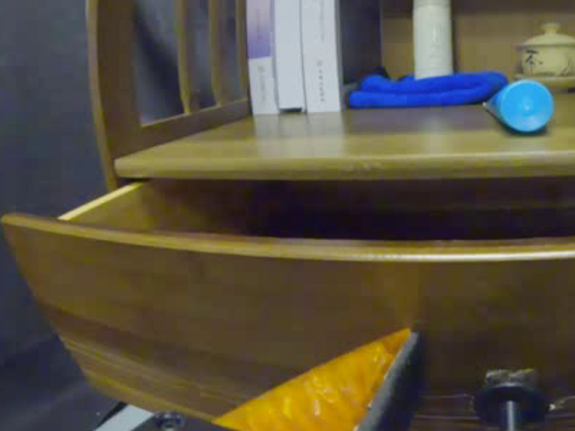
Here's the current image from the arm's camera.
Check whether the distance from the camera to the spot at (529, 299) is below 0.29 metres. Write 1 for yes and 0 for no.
1
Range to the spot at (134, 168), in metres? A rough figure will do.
0.31 metres, roughly.
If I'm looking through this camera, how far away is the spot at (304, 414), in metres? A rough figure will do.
Estimated at 0.11 metres.
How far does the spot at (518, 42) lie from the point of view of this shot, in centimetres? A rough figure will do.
It's about 52 centimetres away.
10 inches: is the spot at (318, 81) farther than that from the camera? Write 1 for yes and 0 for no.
1
